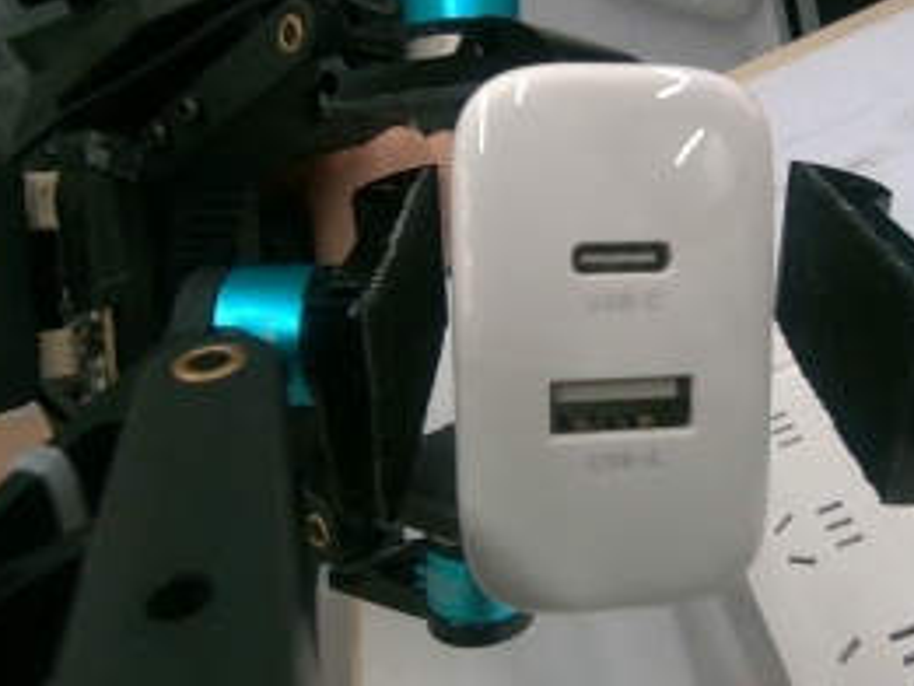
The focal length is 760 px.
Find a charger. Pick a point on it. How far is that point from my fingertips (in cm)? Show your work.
Where the fingertips would meet: at (612, 309), depth ≈ 11.2 cm
Charger: at (611, 232), depth ≈ 6.2 cm
Forward = object depth - fingertip depth = 6.2 - 11.2 = -5.0 cm
Right of the fingertips ≈ -0.4 cm
Down from the fingertips ≈ -0.9 cm
Straight-line distance = √(forward² + right² + down²) = √((-5.0)² + (-0.4)² + (-0.9)²) = 5.1 cm
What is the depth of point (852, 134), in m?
0.471
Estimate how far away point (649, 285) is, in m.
0.063
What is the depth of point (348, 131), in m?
0.129
